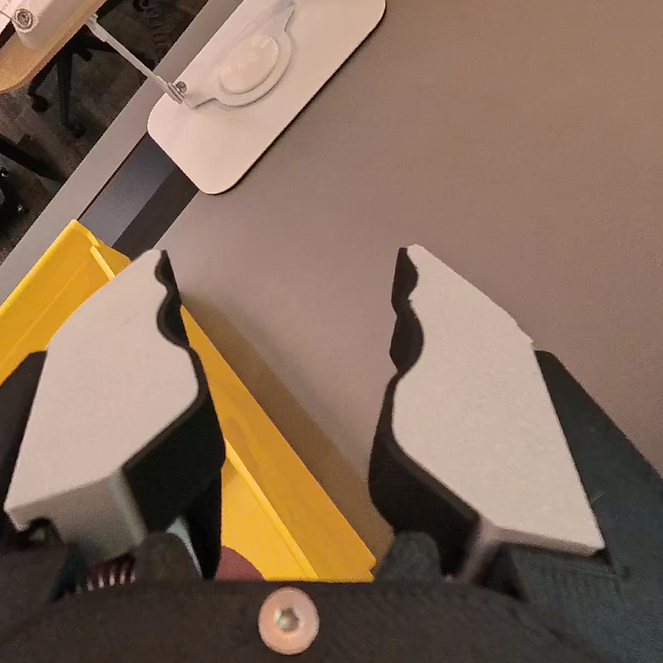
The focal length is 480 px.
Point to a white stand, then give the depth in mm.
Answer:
(265, 79), 405 mm

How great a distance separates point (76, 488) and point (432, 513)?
0.161 feet

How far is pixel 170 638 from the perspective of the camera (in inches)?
1.94

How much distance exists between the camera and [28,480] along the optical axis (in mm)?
65

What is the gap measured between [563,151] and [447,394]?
10.82 inches

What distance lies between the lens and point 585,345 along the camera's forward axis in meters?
0.269

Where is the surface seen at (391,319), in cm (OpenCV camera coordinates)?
(3.7, -0.9, 31.6)

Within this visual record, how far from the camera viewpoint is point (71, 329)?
9.1 cm

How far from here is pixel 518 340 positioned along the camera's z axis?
96mm

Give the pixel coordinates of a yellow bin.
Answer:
(13,349)

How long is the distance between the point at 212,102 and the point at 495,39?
0.252 m

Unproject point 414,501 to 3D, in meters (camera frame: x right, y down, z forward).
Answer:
(0.011, 0.024, 0.072)

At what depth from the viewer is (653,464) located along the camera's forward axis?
24.7cm

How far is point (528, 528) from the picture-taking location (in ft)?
0.216

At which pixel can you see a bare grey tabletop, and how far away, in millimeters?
(585,90), 300 millimeters

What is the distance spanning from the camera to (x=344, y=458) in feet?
1.007
